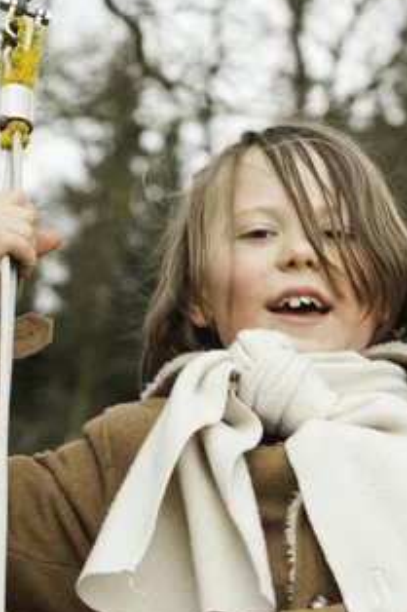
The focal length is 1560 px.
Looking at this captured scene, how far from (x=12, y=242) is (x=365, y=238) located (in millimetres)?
512

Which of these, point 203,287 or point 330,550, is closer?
point 330,550

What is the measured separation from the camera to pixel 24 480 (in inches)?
74.5

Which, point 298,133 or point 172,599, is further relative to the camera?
point 298,133

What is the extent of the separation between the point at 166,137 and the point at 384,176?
411cm

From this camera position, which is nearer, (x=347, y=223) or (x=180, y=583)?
(x=180, y=583)

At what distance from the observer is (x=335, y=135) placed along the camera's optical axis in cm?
227

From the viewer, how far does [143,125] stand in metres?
6.81

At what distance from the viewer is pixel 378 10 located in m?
6.00

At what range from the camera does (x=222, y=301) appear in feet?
6.84

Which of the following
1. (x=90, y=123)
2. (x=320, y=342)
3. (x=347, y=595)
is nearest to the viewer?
(x=347, y=595)

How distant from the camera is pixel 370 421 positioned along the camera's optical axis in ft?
5.98

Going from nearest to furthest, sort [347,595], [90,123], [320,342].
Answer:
[347,595], [320,342], [90,123]

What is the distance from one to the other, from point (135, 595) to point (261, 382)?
0.29 meters

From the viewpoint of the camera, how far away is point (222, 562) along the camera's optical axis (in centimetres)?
171

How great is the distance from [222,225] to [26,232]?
373mm

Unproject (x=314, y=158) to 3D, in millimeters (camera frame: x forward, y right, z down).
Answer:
(2164, 154, -203)

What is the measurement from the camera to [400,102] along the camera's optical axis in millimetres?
6518

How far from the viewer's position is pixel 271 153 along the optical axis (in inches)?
85.1

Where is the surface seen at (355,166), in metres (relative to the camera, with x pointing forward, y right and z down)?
(2.17, 0.21, -0.19)

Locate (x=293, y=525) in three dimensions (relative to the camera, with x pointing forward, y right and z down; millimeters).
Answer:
(1769, 102, 250)

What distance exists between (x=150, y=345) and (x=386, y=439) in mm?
554

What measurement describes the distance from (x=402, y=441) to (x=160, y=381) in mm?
401
